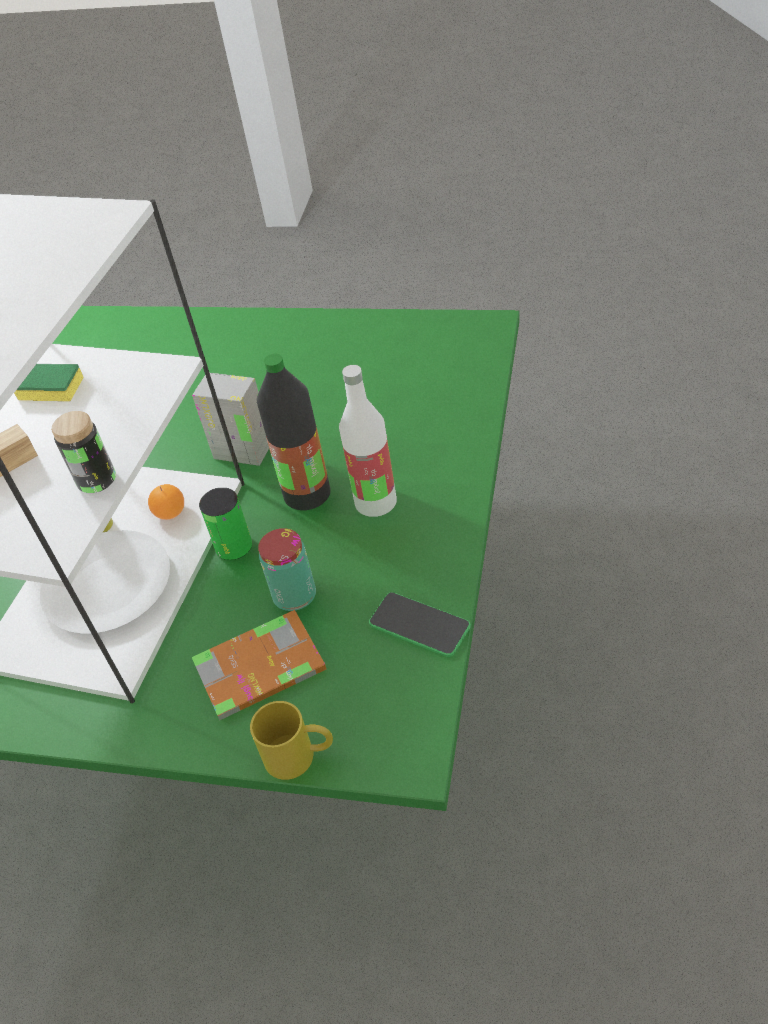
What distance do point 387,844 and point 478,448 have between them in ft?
2.76

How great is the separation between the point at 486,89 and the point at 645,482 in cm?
239.4

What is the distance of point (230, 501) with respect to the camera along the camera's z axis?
66.45 inches

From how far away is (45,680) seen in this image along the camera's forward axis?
1618mm

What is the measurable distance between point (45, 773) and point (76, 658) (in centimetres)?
78.3

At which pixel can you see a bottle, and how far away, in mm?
(366,449), 1673 mm

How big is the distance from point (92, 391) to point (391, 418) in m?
0.58

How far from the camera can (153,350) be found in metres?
2.21

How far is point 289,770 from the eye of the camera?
144.4cm

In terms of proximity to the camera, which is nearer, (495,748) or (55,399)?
(55,399)

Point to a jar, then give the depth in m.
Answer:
(83, 451), 1.414 m

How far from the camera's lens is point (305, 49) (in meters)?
4.82

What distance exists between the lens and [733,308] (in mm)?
3113

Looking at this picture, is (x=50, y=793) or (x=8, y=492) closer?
(x=8, y=492)

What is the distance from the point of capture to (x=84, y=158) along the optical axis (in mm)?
4323

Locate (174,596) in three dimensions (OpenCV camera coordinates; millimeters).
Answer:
(-353, 142, 1704)

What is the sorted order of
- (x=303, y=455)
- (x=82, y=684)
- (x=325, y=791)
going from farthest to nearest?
1. (x=303, y=455)
2. (x=82, y=684)
3. (x=325, y=791)

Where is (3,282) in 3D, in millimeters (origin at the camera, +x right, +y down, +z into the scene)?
(-511, -308, 1359)

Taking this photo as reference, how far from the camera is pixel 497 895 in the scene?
77.77 inches
